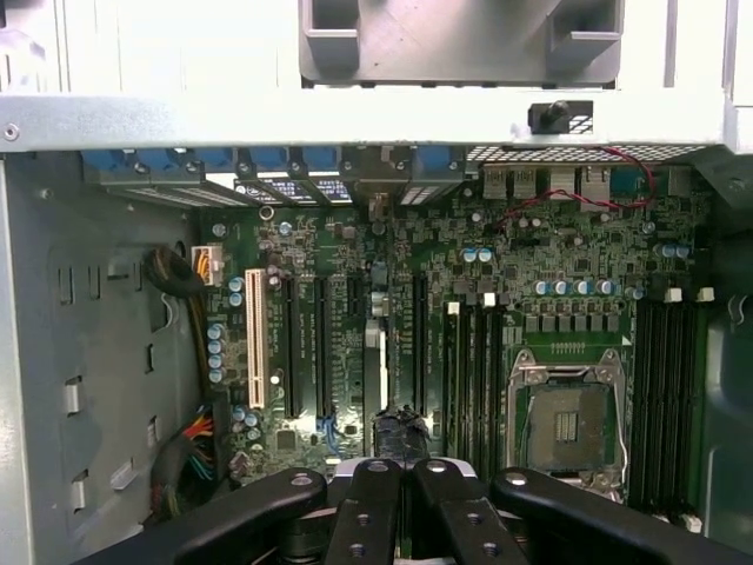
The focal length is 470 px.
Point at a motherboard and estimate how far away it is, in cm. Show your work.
Location: (534, 330)
Edge pixels: (210, 355), (698, 338)
Apparent size = sqrt((698 - 210)**2 + (355 - 338)**2) = 488 px
Real size ~ 31.1 cm
Distance = focal length * real size / apparent size = 470 * 31.1 / 488 = 30.0 cm
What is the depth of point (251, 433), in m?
0.297
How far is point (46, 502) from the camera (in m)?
0.162
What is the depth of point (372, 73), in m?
0.295
